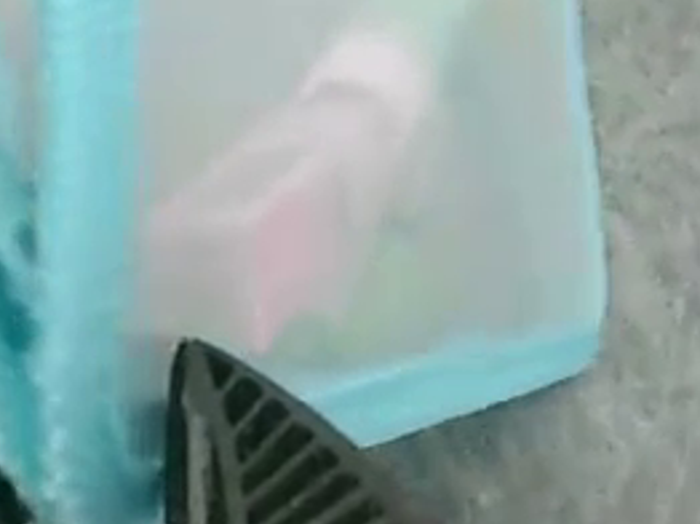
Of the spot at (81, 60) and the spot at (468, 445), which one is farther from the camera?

the spot at (468, 445)

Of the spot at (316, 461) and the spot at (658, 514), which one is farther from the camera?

the spot at (658, 514)

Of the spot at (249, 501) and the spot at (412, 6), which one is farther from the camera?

the spot at (412, 6)

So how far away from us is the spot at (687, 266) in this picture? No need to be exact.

288 mm

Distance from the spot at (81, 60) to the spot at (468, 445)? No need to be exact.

169 mm

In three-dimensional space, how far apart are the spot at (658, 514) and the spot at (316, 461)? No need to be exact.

176 mm

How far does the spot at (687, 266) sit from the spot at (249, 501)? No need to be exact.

200 mm

